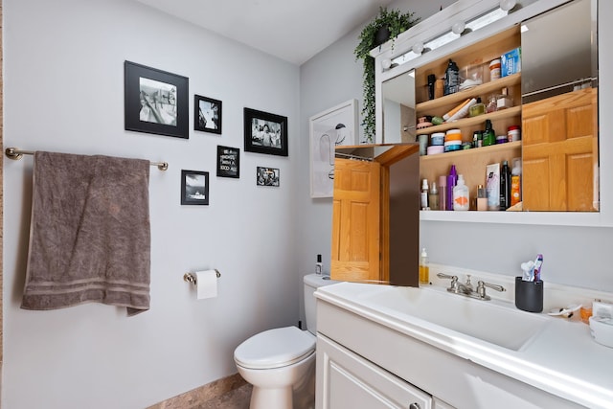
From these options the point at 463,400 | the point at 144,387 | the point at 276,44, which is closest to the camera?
the point at 463,400

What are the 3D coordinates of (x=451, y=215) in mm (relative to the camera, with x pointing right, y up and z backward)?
(656, -48, -1258)

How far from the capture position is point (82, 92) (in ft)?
4.77

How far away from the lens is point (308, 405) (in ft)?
5.61

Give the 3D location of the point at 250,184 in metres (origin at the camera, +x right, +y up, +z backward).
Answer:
(-0.41, 0.15, -2.04)

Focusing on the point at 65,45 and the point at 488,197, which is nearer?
the point at 488,197

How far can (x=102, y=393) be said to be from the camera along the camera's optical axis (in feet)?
4.86

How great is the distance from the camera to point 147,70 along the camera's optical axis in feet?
5.32

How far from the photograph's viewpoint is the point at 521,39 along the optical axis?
3.42 feet

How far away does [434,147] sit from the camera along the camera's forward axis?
1.33 meters

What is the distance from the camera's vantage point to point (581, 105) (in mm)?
902

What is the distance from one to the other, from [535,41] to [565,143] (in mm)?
392

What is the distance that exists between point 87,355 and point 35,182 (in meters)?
0.91

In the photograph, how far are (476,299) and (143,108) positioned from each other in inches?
77.1

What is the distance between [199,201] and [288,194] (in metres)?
0.71

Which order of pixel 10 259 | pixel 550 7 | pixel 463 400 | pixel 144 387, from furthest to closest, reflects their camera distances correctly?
pixel 144 387, pixel 10 259, pixel 550 7, pixel 463 400

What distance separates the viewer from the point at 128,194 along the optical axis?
1.49 m

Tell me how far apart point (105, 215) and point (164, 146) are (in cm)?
51

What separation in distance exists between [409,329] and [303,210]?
1.43m

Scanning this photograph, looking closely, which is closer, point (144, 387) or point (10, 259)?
point (10, 259)

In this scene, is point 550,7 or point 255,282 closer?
point 550,7

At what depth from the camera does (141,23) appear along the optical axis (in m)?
1.62

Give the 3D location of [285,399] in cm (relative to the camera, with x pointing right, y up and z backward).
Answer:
(-11, -105, -149)
